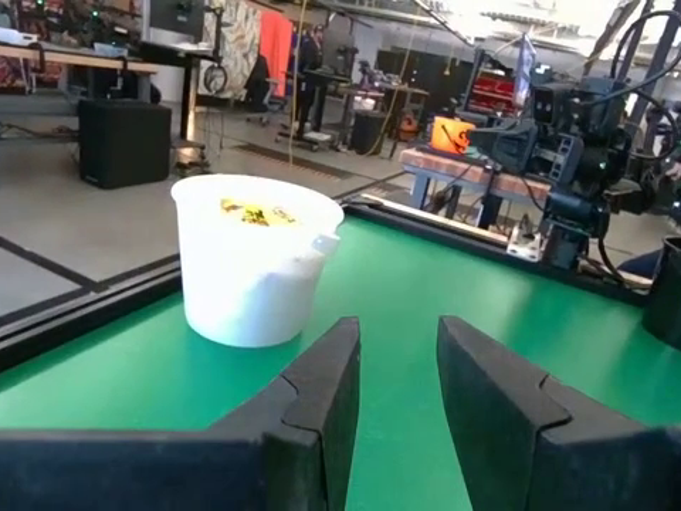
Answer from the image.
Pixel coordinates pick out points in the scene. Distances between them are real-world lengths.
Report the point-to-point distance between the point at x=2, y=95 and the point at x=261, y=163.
Close to 7.1 ft.

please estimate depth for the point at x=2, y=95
The camera is 10.4 ft from the point at x=2, y=95.

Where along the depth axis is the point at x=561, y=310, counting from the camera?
Estimated at 1.9 ft.

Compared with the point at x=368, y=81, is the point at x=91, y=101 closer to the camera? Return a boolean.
true

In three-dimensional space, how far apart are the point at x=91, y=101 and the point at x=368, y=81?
Close to 10.0 ft.

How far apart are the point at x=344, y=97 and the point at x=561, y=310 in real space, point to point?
Around 17.2 ft.

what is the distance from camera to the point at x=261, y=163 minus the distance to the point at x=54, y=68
Close to 3.7 ft.

